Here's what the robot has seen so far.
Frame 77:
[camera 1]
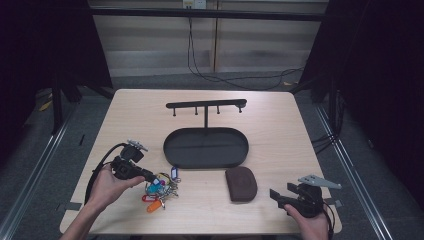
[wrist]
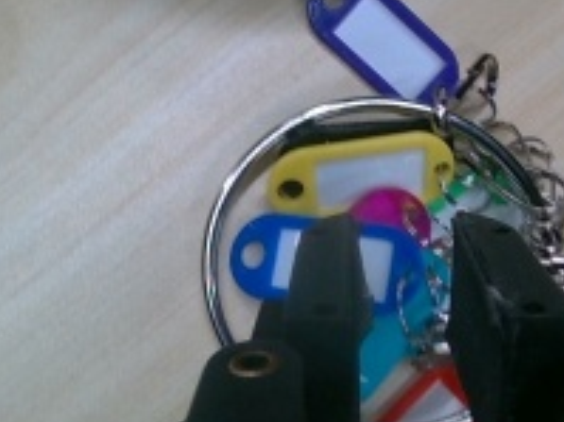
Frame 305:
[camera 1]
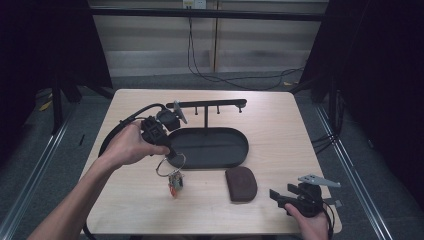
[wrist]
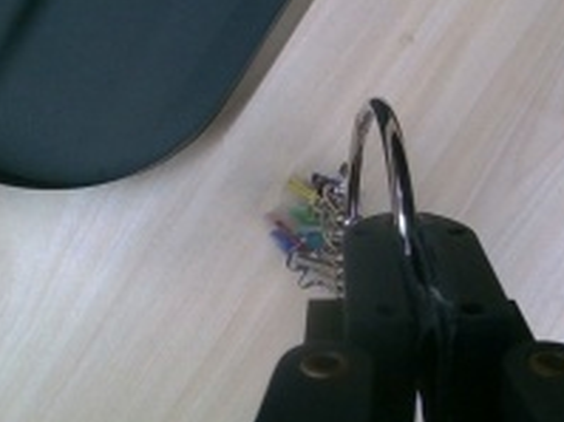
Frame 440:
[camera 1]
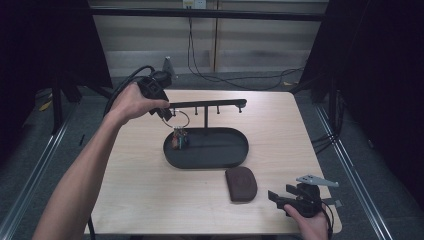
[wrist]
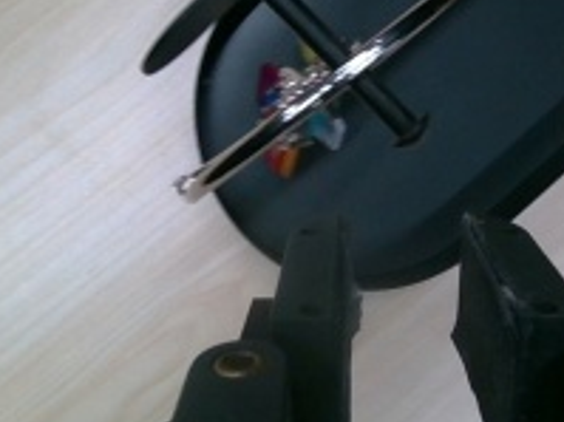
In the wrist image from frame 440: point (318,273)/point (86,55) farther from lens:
point (86,55)
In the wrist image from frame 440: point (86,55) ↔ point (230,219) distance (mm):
96
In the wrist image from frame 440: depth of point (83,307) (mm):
294
